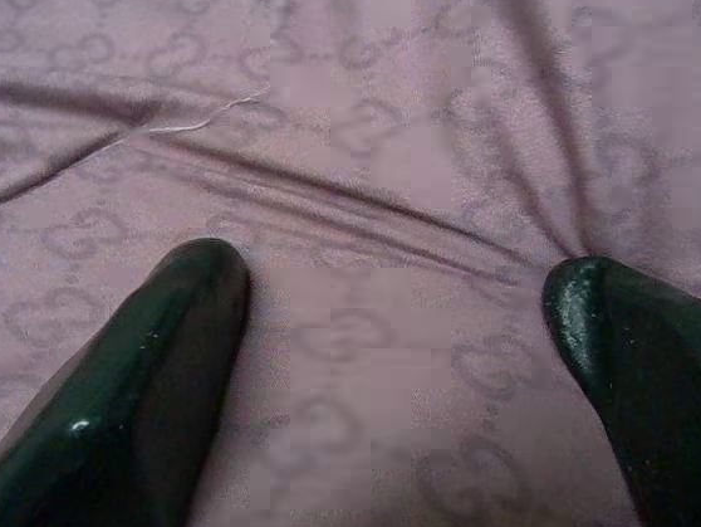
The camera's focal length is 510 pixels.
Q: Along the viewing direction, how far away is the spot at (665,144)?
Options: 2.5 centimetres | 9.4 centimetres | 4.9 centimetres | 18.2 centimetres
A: 9.4 centimetres
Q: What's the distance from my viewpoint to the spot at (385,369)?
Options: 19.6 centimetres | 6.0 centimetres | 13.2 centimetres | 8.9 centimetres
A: 8.9 centimetres
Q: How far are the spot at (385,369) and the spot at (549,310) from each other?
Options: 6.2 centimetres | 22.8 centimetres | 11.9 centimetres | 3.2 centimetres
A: 3.2 centimetres
